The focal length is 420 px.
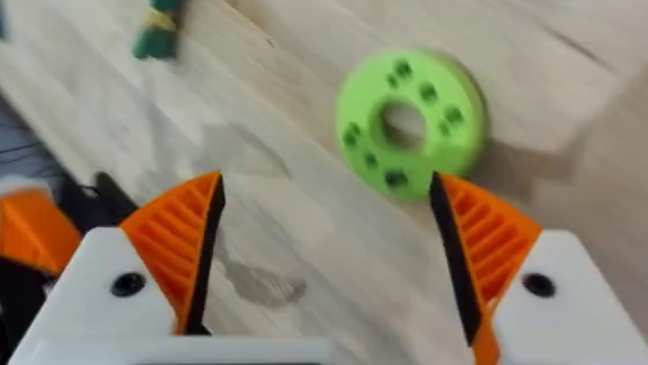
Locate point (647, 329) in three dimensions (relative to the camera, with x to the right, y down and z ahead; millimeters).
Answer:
(169, 77, 217)

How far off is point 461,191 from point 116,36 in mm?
393

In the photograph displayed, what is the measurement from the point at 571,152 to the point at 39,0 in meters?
0.579

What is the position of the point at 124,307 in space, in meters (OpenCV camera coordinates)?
(-0.061, 0.038, 0.129)

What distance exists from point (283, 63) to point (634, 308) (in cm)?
26.0

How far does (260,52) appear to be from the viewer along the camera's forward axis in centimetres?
31.5

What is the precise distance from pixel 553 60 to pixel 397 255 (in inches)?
6.13

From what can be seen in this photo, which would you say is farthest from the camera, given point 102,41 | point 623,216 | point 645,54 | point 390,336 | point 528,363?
point 102,41

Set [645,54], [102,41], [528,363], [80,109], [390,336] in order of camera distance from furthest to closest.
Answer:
[80,109]
[102,41]
[390,336]
[645,54]
[528,363]

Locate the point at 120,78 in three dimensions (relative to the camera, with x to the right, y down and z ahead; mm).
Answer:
(-211, -108, 438)

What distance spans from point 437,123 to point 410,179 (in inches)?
1.52

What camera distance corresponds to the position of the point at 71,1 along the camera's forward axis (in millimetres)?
456

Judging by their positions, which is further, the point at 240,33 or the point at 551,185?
the point at 240,33

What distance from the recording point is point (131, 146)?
46.0 cm

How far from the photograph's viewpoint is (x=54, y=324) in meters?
0.124

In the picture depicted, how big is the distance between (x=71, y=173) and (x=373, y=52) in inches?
19.18

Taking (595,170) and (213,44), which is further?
(213,44)

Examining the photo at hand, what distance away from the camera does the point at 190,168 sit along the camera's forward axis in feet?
1.333

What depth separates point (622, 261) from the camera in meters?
0.214

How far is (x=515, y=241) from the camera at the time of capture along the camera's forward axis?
156mm

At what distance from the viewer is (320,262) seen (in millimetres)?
339

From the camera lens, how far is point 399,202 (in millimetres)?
281
